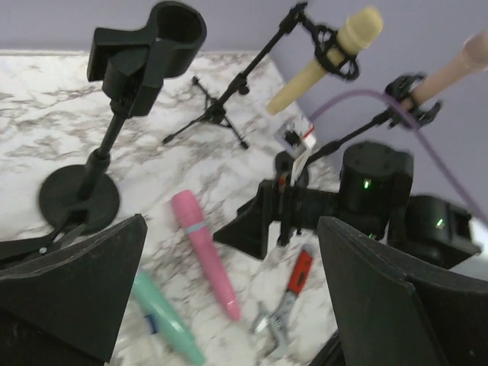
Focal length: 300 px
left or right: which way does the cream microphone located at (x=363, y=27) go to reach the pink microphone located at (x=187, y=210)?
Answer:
left
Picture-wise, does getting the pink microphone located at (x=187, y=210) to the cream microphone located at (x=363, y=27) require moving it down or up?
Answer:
up
